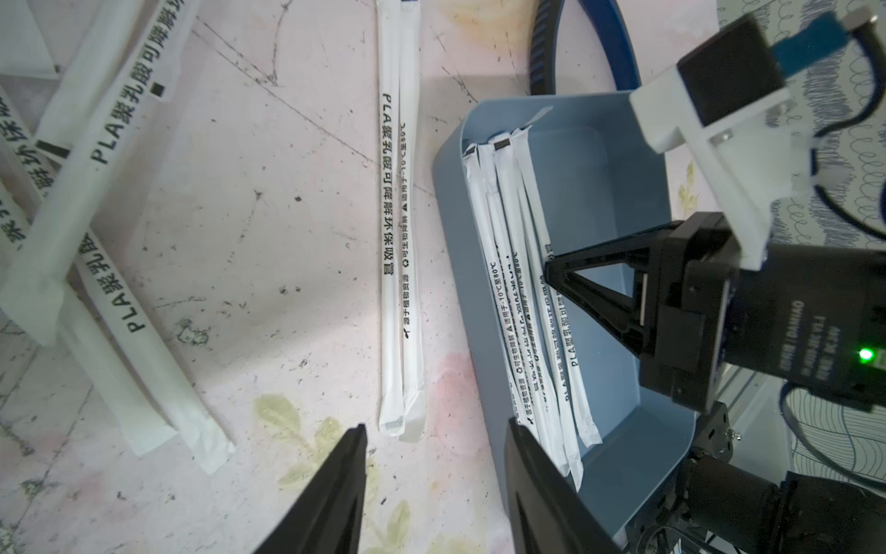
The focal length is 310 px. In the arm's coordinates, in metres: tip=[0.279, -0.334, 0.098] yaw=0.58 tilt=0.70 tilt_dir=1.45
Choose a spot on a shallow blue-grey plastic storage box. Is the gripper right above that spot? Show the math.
Shallow blue-grey plastic storage box: at (598, 168)
Going straight down, the gripper lands at: (364, 377)
Gap right in the picture ~ 0.193 m
Gap up in the picture ~ 0.137 m
Picture right, in the arm's axes = (cos(yaw), sin(yaw)) = (cos(0.58), sin(0.58)) = (0.836, 0.548)
Picture up, in the arm's axes = (-sin(yaw), cos(yaw)) = (-0.548, 0.836)
Move = gap right * picture right + gap up * picture up = 0.193 * (0.836, 0.548) + 0.137 * (-0.548, 0.836) = (0.086, 0.220) m
Goal = tip + move = (0.279, -0.334) + (0.086, 0.220) = (0.365, -0.114) m
Length of the move = sqrt(0.086**2 + 0.220**2) = 0.236 m
Lined up (within 0.02 m)? 0.236 >= 0.02, so no
